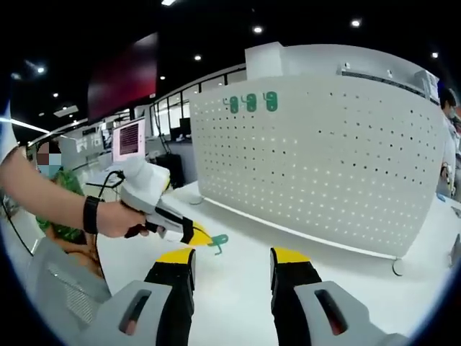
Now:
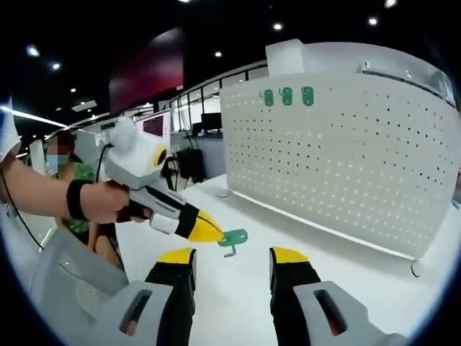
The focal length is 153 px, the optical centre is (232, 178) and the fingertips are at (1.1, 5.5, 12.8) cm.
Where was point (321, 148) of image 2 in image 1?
[291, 153]
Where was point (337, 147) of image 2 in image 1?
[311, 152]
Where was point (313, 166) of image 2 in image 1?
[283, 172]
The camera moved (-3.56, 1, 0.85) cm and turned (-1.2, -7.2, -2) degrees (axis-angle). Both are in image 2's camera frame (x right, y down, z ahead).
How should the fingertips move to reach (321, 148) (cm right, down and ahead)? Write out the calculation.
Same point in image 1: (291, 153)
Lens distortion: too large to triangulate
Depth: about 28.3 cm
Right of the camera: about 19.0 cm
Down from the camera: about -6.5 cm
From the fingertips = (right, down, depth) - fingertips = (19.0, -6.5, 28.3) - (1.1, 5.5, 12.8) = (17.9, -12.0, 15.5) cm
Between the fingers? no
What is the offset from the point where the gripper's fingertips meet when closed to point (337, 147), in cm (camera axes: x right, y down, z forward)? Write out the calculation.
Same point in image 1: (311, 152)
Lens distortion: too large to triangulate
Depth: about 25.5 cm
Right of the camera: about 21.4 cm
Down from the camera: about -6.4 cm
From the fingertips = (right, down, depth) - fingertips = (21.4, -6.4, 25.5) - (1.1, 5.5, 12.8) = (20.3, -11.9, 12.7) cm
Between the fingers? no
